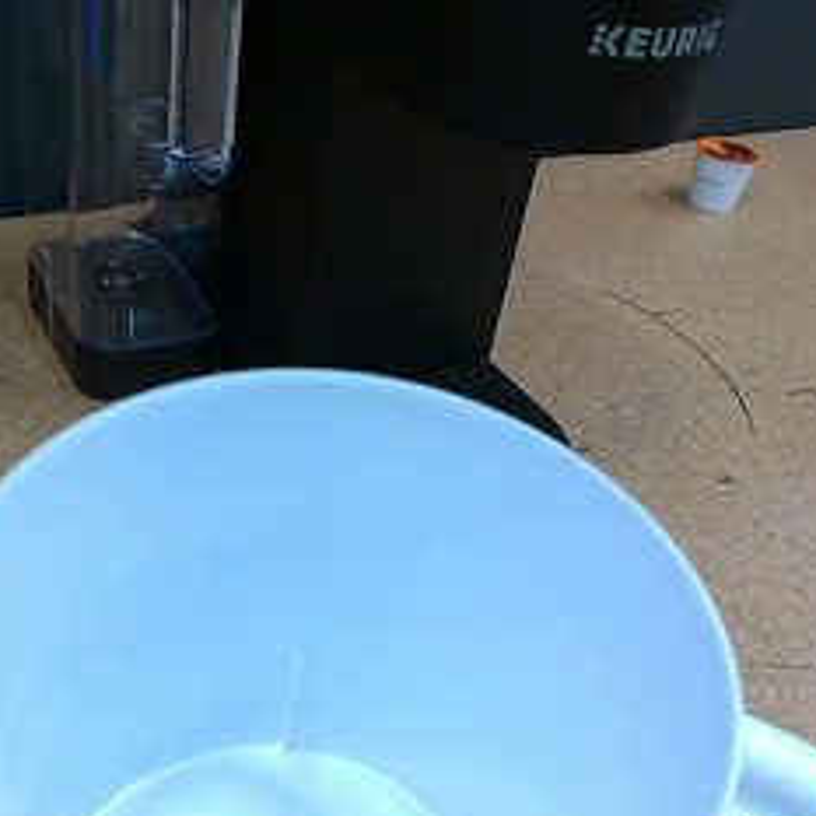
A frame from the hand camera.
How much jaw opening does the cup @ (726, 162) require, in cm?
4 cm

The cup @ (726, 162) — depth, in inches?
32 in

